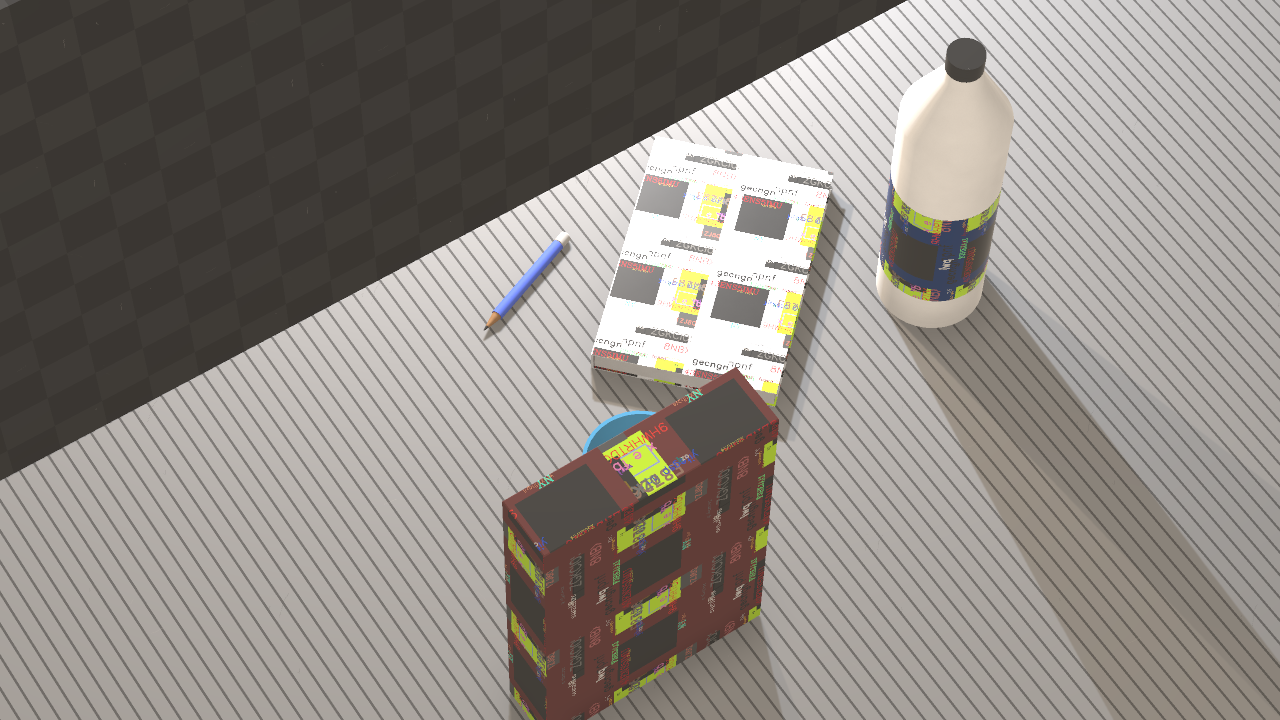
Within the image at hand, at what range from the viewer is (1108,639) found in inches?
100.70

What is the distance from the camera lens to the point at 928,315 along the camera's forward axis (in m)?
2.691

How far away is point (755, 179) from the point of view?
275.7 cm

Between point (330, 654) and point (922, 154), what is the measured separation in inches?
23.32

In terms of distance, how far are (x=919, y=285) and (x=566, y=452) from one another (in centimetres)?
31.3

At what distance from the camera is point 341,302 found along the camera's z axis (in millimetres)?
2711

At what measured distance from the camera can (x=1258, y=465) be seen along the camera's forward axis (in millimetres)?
2642

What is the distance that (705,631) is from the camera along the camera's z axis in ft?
8.278

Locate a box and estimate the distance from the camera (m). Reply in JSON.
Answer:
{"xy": [639, 551], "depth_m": 2.340}

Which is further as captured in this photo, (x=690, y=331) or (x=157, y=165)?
(x=157, y=165)

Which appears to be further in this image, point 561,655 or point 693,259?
point 693,259

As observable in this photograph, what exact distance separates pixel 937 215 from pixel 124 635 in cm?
70.6

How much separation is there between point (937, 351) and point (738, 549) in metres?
0.337

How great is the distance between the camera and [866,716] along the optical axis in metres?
2.520

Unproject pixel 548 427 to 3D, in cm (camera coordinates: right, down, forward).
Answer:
(-7.3, 5.4, 265.1)

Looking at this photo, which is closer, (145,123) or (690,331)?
(690,331)

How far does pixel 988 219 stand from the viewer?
8.530 ft

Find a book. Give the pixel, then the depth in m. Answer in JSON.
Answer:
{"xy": [712, 268], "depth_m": 2.709}

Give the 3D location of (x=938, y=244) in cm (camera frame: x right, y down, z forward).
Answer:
(23.5, -9.1, 260.3)
